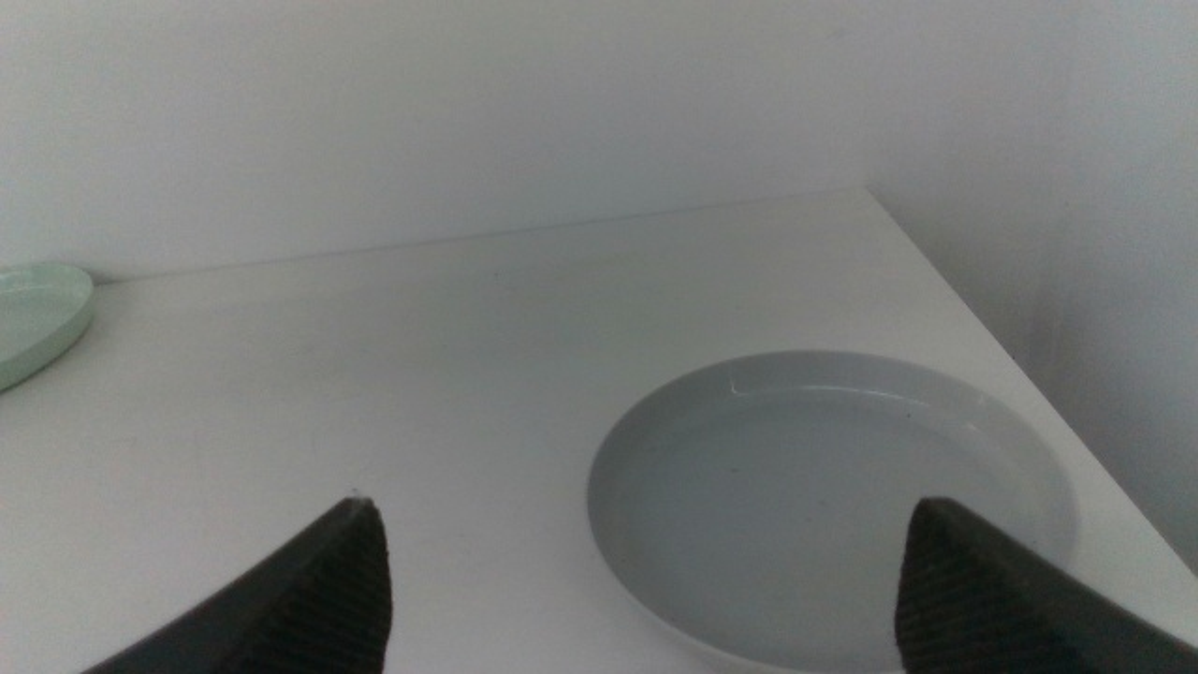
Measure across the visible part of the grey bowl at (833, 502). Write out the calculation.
Real span ≈ 18.8 cm
Edge pixels: (586, 500), (1076, 524)
Apparent span = √((1076 − 586)² + (524 − 500)²) = 491 px
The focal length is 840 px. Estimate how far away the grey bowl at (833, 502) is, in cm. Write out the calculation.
Depth = focal length × real span ÷ apparent span = 840 × 18.8 ÷ 491 = 32.2 cm
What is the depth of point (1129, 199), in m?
0.536
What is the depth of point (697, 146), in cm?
60.6
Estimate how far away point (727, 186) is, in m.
0.623
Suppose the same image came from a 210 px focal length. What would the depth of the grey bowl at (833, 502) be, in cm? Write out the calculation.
Depth = focal length × real span ÷ apparent span = 210 × 18.8 ÷ 491 = 8.0 cm
